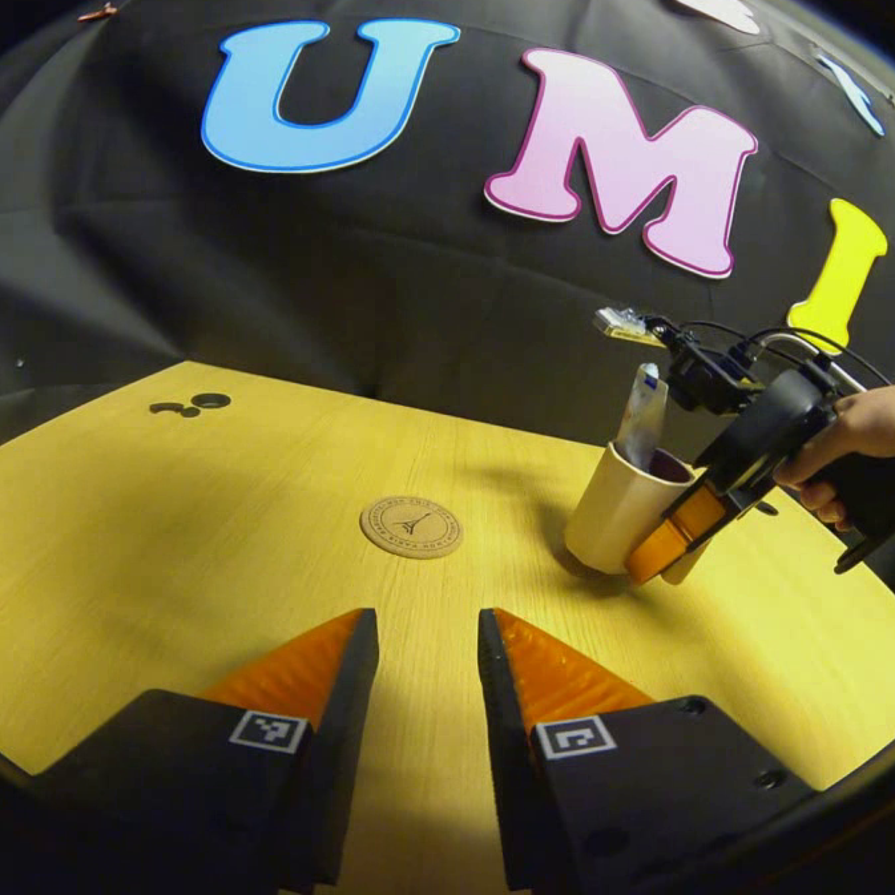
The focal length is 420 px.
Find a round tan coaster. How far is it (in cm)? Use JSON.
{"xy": [411, 527], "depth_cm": 36.0}
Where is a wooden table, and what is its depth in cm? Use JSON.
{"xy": [120, 563], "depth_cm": 22.0}
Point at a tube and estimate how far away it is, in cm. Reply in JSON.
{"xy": [645, 414], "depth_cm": 30.8}
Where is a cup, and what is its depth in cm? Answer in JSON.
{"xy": [615, 523], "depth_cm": 30.4}
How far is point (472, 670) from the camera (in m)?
0.22
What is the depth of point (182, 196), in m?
0.42
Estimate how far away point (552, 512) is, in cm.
43.5
